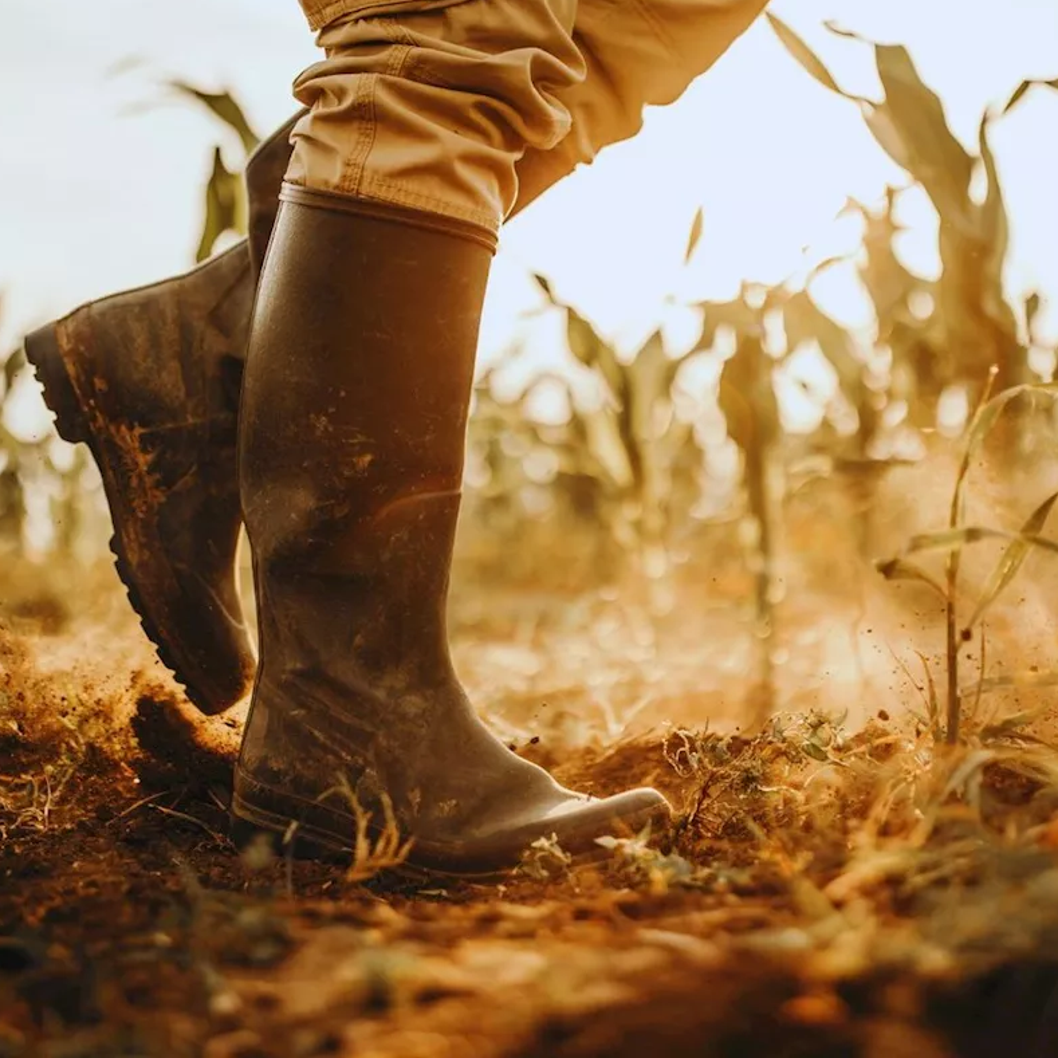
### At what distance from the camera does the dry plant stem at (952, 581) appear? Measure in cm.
94 cm

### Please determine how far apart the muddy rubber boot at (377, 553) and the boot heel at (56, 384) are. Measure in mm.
280 mm

